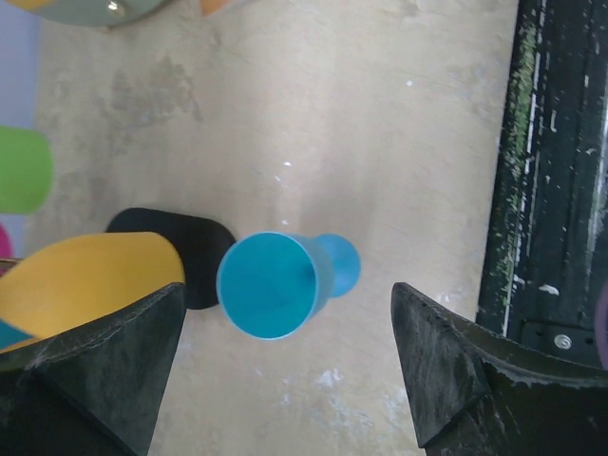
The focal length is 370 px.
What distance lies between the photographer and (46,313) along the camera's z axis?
21.7 cm

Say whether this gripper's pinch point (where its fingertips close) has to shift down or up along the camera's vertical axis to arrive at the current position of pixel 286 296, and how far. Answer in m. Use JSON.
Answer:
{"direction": "down", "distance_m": 0.038}

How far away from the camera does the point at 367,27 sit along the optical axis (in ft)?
1.373

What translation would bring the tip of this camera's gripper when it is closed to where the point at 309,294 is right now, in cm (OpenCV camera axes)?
(0.9, 3.9, 22.7)

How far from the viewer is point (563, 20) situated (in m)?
0.351

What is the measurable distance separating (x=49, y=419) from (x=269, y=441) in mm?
455

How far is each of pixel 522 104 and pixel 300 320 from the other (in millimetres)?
305

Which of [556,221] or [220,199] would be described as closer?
[556,221]

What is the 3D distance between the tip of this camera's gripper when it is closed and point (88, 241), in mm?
177

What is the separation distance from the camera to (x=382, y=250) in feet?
1.360

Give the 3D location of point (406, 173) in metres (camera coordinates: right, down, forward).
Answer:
(0.107, -0.064, 0.405)

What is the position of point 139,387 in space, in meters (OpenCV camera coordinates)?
(-0.049, 0.045, 0.106)

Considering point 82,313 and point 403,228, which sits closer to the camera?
point 82,313

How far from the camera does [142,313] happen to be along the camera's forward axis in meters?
0.109

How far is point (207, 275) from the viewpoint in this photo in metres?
0.468

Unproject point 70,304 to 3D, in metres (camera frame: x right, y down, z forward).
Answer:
(-0.143, 0.044, 0.220)

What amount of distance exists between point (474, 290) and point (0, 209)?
1.507 ft

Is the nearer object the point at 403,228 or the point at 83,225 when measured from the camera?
the point at 403,228

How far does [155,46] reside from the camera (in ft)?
1.704

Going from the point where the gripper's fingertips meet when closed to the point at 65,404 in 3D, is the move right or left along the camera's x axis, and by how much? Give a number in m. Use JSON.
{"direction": "left", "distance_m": 0.041}

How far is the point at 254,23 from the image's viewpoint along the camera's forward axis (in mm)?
466

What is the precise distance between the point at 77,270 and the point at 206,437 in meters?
0.366

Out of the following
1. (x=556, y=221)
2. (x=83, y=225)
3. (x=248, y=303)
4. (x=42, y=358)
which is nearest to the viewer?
(x=42, y=358)

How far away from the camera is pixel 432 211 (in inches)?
15.60

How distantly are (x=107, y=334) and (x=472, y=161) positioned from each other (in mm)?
379

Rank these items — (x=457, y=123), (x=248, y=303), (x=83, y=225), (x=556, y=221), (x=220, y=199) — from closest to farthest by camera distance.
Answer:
1. (x=248, y=303)
2. (x=556, y=221)
3. (x=457, y=123)
4. (x=220, y=199)
5. (x=83, y=225)

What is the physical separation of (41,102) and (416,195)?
2.015ft
